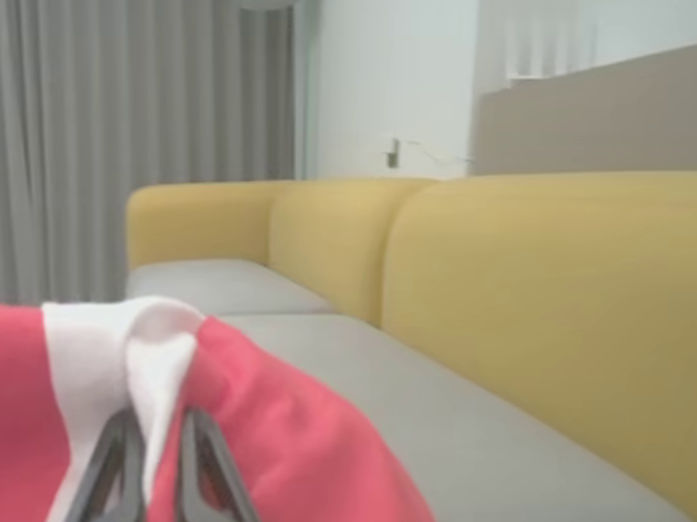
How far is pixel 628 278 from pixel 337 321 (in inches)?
29.17

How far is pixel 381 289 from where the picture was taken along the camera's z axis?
1.768 metres

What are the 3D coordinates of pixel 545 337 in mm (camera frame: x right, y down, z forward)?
(289, 121, 1096)

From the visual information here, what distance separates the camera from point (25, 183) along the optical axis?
342.3cm

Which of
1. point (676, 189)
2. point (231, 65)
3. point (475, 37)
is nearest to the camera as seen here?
point (676, 189)

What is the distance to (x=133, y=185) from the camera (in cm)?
362.3

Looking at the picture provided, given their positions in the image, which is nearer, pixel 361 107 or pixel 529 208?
pixel 529 208

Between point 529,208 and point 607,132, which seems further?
point 607,132

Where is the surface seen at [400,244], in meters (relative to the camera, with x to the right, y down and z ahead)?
(0.113, -0.035, 1.650)

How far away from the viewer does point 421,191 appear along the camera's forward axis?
1.722 m

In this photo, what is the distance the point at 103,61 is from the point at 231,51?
698 mm

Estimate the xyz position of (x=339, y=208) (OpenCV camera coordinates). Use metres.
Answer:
(-0.034, -0.152, 2.037)

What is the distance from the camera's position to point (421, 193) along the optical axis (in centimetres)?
167.6

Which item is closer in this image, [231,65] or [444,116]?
[444,116]

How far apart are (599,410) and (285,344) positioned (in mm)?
559

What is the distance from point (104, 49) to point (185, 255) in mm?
1396

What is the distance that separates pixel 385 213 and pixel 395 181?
177 mm

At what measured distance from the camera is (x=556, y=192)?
1.198m

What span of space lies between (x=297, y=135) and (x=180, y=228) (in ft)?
3.657

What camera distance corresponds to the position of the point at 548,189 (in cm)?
123.0

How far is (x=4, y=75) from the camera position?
3.344 meters

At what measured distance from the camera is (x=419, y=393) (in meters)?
1.036

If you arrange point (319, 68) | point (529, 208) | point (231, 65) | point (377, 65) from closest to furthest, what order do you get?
point (529, 208) < point (377, 65) < point (319, 68) < point (231, 65)
